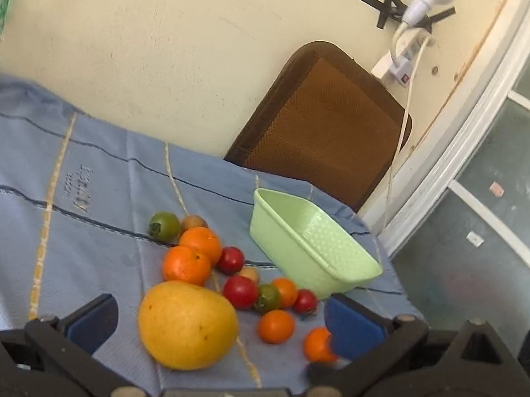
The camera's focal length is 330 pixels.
If you set the smooth orange at <275, 328> next to the big yellow fruit at <186, 322> on a table, which would be smaller? -> the smooth orange
For the pale green basket at <307, 246> to end up at the big yellow fruit at <186, 322>, does it shift right or left? -> left
left or right: which way does the smooth orange at <275, 328> go to reach the big yellow fruit at <186, 322>? -> left
